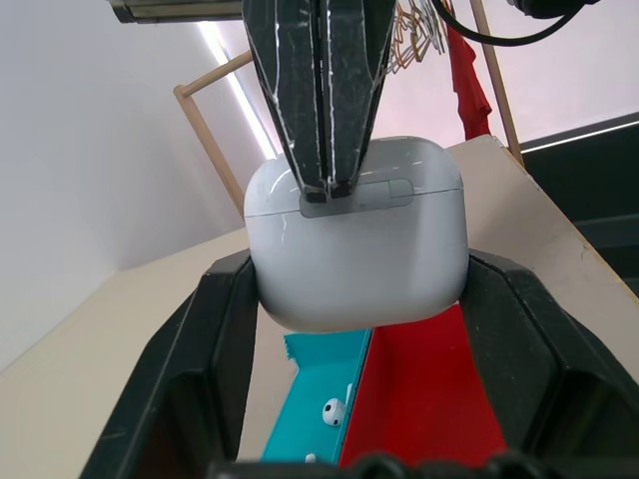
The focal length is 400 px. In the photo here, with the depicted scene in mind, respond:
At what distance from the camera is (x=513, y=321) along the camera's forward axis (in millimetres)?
69

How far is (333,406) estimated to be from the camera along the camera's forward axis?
22.5 cm

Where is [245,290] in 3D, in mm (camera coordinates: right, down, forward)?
(-16, 10, 83)

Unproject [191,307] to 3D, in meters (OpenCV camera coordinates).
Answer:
(-0.023, 0.012, 0.070)

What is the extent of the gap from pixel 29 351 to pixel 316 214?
716 mm

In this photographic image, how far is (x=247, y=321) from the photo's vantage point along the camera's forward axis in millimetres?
85

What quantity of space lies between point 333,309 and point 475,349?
3.3 cm

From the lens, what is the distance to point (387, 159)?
0.275 feet

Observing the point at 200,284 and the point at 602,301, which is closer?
the point at 200,284

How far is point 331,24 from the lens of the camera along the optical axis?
0.224 ft

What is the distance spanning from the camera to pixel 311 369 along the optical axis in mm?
282

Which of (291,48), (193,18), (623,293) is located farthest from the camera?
(623,293)

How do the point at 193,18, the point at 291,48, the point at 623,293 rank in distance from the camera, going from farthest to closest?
the point at 623,293
the point at 193,18
the point at 291,48

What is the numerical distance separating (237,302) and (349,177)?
32mm

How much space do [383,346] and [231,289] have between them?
18.1 cm

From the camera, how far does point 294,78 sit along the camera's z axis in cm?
6.8

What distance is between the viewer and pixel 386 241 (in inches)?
3.31

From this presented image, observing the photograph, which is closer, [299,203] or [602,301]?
[299,203]

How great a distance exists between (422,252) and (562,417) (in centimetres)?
3.8

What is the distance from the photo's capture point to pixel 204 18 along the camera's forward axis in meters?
0.12

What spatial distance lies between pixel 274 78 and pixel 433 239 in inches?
1.81

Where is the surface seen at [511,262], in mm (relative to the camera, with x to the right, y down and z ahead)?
(41, 4, 83)

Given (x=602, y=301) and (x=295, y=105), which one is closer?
(x=295, y=105)
